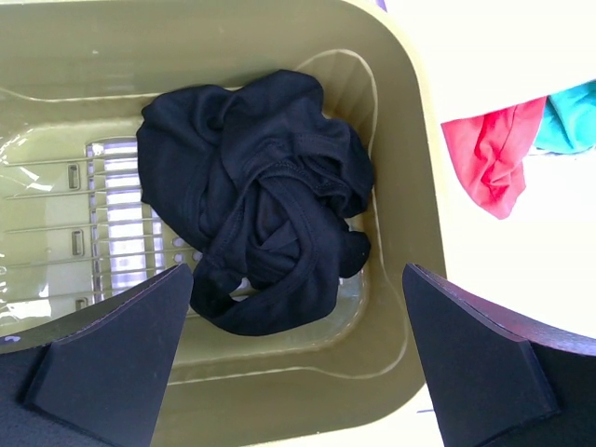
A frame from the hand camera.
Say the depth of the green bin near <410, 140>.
24.5 cm

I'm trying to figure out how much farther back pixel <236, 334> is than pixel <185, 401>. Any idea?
7.4 cm

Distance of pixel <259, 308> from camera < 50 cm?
Yep

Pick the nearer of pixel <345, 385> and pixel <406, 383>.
Pixel <406, 383>

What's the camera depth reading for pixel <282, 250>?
29.0 cm

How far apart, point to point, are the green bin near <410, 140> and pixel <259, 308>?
18.1 cm

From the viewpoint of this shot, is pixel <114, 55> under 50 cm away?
Yep

